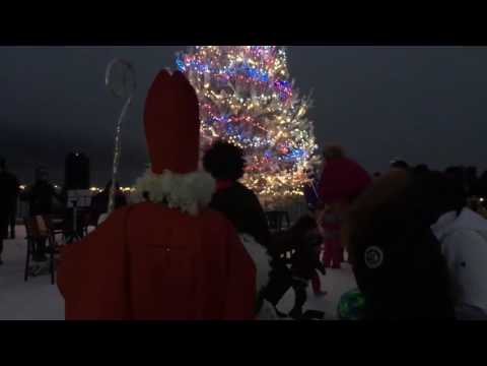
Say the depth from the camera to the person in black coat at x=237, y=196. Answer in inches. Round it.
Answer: 161 in
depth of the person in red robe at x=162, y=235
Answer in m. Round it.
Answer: 2.81 m
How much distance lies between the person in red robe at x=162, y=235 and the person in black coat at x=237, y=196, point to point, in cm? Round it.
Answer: 133 cm
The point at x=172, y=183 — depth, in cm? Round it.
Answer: 287 cm
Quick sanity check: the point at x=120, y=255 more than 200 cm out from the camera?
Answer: Yes
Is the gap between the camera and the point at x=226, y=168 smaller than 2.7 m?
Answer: No
